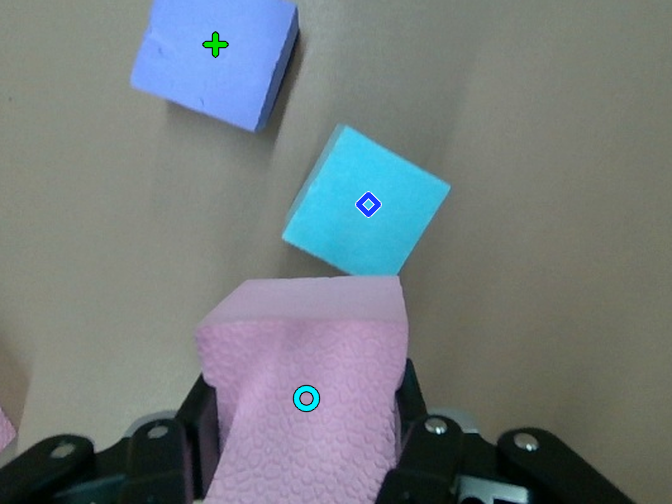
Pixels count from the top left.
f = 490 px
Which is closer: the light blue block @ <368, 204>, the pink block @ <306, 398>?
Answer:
The pink block.
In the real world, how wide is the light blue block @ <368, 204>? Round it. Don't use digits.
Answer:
Six centimetres.
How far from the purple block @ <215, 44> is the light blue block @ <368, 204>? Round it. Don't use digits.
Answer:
Ten centimetres.
